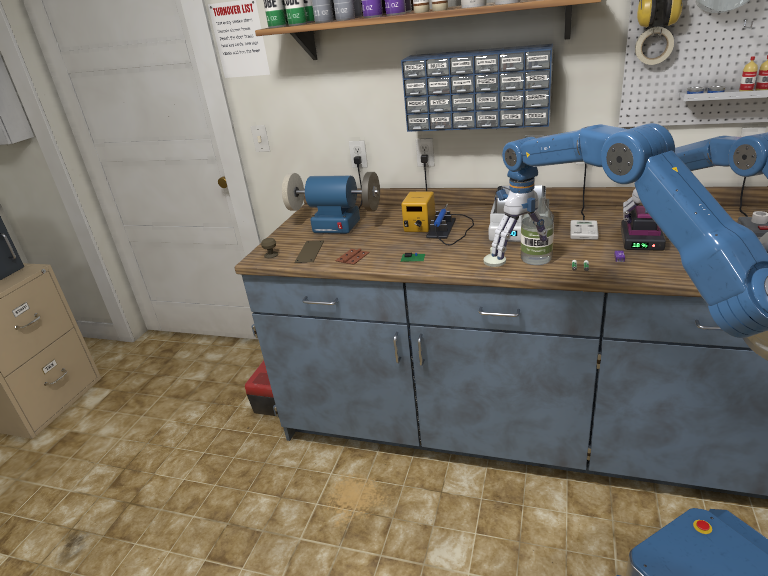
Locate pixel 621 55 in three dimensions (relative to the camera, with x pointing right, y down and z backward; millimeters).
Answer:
(810, -793, -1855)

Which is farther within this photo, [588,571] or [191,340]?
[191,340]

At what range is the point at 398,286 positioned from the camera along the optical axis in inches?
72.30

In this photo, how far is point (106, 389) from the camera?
9.589 ft

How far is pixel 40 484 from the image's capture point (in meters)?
2.37

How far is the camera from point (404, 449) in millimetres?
2319

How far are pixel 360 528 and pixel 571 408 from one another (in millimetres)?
880

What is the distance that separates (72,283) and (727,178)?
336.2 cm

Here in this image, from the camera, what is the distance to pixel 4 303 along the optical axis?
2.46m

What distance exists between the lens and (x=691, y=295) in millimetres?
1542

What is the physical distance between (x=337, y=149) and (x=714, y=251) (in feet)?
5.59

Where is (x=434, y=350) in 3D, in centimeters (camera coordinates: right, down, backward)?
(17.9, 22.2, -192.6)

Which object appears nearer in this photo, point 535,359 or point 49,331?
point 535,359

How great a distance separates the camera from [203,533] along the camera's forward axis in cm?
205.5

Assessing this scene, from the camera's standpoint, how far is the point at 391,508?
2.06m

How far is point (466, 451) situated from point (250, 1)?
1950 mm

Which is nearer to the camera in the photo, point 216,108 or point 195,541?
point 195,541

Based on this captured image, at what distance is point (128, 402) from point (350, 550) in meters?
1.52

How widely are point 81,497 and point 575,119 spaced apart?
248.9 centimetres

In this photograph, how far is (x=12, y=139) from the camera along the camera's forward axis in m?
2.66

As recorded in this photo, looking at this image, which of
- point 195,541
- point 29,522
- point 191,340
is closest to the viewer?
point 195,541

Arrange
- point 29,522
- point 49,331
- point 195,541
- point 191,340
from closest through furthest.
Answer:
point 195,541, point 29,522, point 49,331, point 191,340

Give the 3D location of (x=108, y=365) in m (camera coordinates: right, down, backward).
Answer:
(-1.583, 0.445, -3.124)
